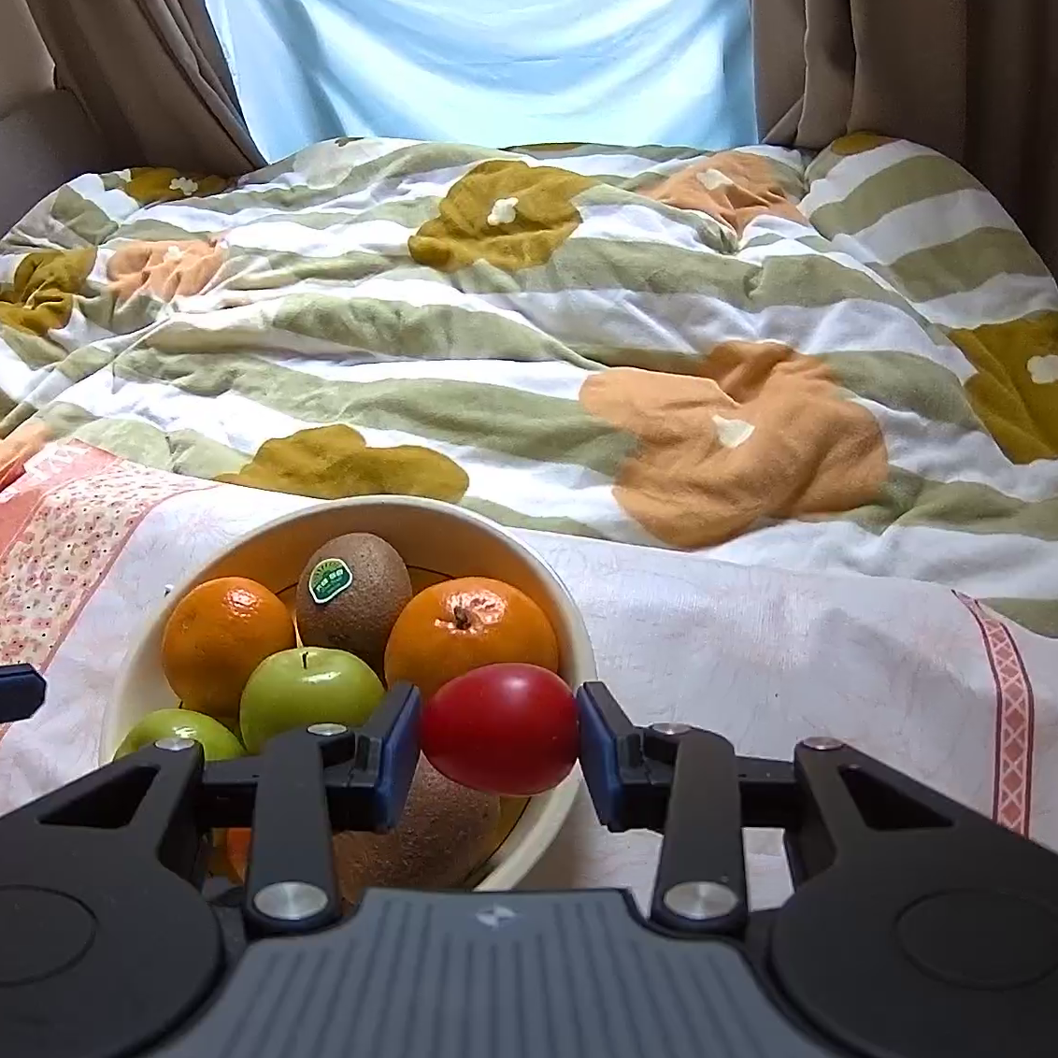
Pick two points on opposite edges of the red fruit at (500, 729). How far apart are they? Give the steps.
Actual span ≈ 2.6 cm
Endpoints: (500, 664), (500, 794)
Span in pixels = 794 - 664 = 130 px
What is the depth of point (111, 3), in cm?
101.0
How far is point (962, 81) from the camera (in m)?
0.71
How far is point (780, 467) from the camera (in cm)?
54.5
